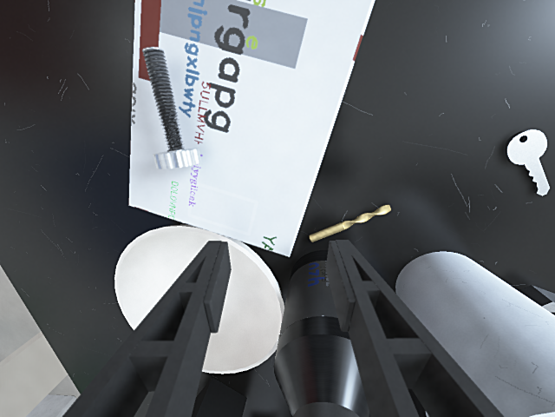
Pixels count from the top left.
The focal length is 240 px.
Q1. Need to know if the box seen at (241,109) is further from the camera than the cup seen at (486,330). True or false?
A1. False.

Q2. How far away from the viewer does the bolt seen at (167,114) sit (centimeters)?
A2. That's 7.4 centimeters.

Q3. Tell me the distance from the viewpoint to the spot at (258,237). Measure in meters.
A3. It's roughly 0.094 meters from the lens.

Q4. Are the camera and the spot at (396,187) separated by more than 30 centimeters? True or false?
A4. False.

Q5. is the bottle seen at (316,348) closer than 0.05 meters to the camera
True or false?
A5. False.

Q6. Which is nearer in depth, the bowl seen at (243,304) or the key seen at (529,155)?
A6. The key is the nearer one.

